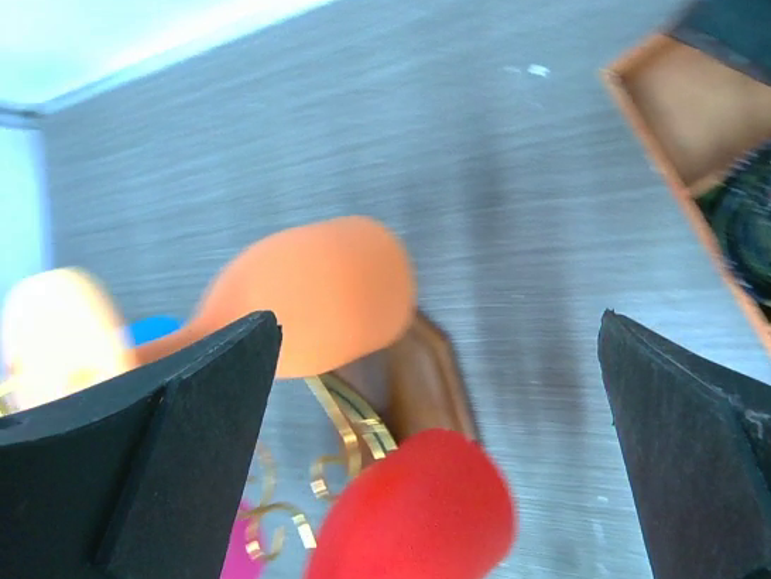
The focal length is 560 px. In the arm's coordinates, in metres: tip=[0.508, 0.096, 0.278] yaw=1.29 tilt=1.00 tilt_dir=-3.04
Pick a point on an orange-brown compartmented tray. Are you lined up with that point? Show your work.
Orange-brown compartmented tray: pixel (708, 96)
Going straight down, the gripper lands at: (635, 291)
Offset right in the picture ≈ 0.048 m
Offset up in the picture ≈ 0.120 m
Picture right, in the arm's axes = (cos(yaw), sin(yaw)) = (cos(1.29), sin(1.29)) = (0.277, 0.961)
Picture up, in the arm's axes = (-sin(yaw), cos(yaw)) = (-0.961, 0.277)
Move = offset right · picture right + offset up · picture up = 0.048 · (0.277, 0.961) + 0.120 · (-0.961, 0.277) = (-0.102, 0.079) m
Goal = tip + move = (0.508, 0.096) + (-0.102, 0.079) = (0.406, 0.175) m
Length of the move = √((-0.102)² + 0.079²) = 0.129 m
Lined up (within 0.02 m)? 0.129 ≥ 0.02, so no
